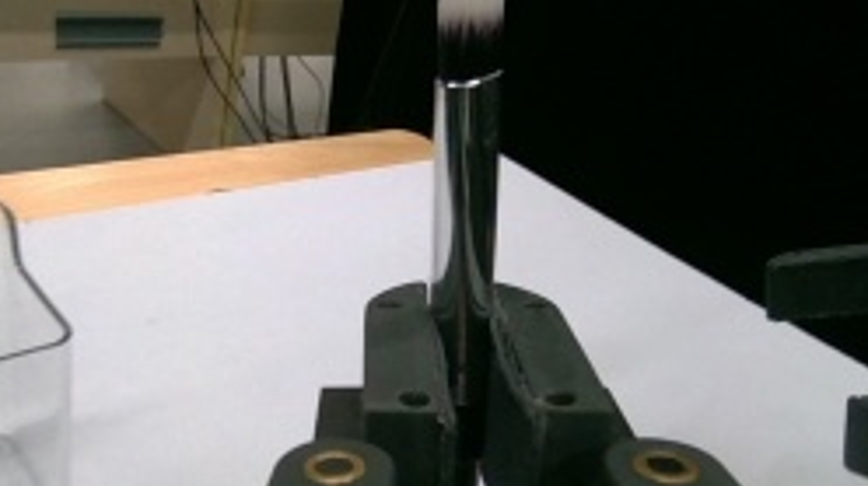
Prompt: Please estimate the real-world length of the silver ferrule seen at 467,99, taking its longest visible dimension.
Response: 40 mm.

